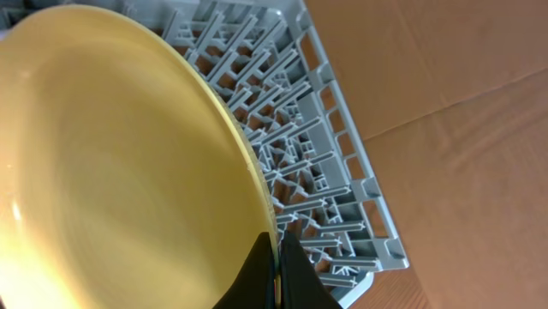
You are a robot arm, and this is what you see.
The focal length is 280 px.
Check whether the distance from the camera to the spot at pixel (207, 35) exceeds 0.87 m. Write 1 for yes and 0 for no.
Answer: 0
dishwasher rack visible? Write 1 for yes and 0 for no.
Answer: 1
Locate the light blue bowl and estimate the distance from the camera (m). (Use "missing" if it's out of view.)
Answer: missing
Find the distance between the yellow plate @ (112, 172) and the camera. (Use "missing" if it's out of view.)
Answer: 0.122 m.
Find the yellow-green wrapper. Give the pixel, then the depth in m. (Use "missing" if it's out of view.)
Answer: missing
